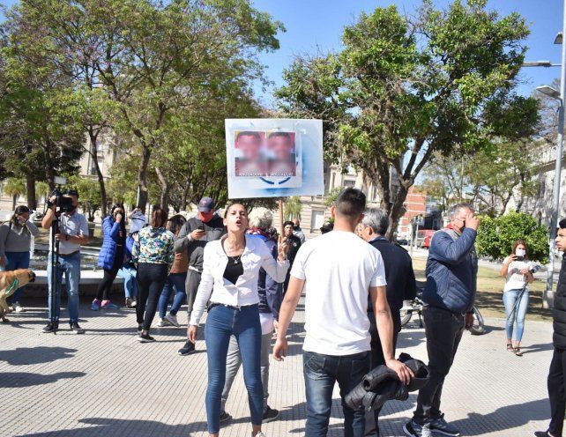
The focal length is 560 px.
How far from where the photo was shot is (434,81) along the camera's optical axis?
43.4ft

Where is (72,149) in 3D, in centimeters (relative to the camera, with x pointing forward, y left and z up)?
(3338, 1255, 413)

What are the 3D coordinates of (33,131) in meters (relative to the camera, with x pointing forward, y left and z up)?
(21.36, 9.51, 3.32)

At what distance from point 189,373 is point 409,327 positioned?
211 inches

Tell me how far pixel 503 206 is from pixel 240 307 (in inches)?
1696

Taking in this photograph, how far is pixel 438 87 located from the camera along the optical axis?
43.7 feet

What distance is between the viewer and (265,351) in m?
4.84

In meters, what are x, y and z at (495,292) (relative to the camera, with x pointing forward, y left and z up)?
(18.55, -7.06, -2.47)

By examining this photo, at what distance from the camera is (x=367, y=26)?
13516 mm

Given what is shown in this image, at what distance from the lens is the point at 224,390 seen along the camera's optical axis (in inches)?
183

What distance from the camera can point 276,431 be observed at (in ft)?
15.4

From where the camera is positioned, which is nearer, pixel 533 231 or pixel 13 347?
pixel 13 347

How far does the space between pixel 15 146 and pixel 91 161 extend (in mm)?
44957

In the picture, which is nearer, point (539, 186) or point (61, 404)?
point (61, 404)

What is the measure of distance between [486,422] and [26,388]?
14.3ft

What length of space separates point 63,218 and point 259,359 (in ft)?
15.3

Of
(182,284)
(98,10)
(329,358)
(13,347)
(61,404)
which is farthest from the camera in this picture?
(98,10)

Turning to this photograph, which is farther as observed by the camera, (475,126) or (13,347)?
(475,126)

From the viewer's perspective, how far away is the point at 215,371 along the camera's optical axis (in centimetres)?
403

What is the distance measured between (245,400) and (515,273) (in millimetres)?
5287

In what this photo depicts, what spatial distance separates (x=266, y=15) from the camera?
67.0 feet

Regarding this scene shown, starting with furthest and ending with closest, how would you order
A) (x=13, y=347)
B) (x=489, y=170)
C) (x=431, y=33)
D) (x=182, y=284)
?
(x=489, y=170), (x=431, y=33), (x=182, y=284), (x=13, y=347)

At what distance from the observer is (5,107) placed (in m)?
18.5
